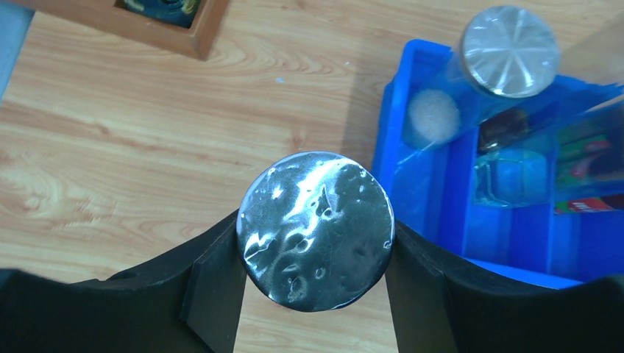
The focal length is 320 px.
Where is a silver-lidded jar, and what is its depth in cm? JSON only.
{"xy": [315, 222], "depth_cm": 11.0}
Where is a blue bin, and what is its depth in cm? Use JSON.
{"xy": [566, 261], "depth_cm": 35.1}
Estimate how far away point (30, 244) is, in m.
0.32
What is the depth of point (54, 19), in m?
0.36
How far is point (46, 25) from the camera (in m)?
0.36
